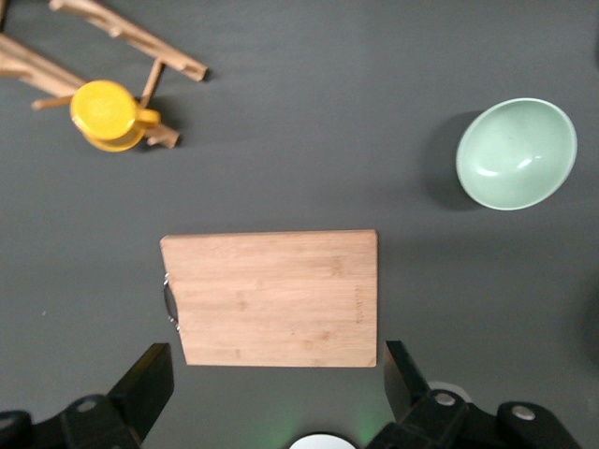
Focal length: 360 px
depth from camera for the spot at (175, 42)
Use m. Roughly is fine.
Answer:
Its depth is about 0.48 metres.
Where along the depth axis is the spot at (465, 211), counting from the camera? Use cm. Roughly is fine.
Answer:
It's roughly 52 centimetres from the lens.
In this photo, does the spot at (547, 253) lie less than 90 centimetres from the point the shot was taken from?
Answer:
Yes
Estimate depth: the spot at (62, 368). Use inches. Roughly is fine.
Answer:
It's roughly 27 inches from the lens.
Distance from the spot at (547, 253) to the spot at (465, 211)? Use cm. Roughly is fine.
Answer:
About 14 centimetres.
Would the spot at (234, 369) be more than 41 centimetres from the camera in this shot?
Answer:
Yes
